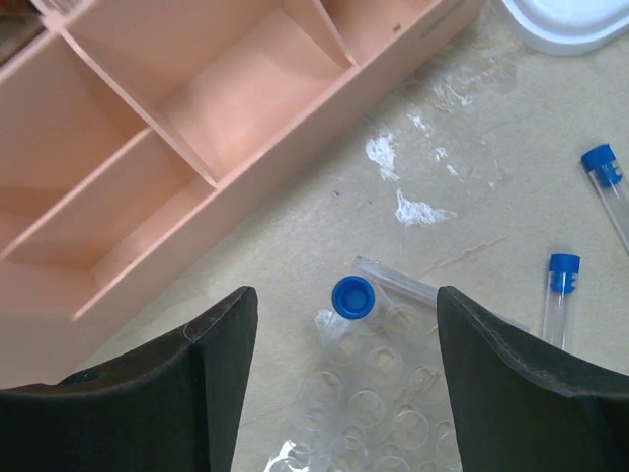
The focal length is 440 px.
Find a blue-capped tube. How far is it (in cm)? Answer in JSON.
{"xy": [355, 297], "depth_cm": 12.9}
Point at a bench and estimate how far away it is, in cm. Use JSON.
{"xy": [562, 153], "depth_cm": 21.5}
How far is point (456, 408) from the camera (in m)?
0.12
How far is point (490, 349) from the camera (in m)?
0.09
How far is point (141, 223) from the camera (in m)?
0.21
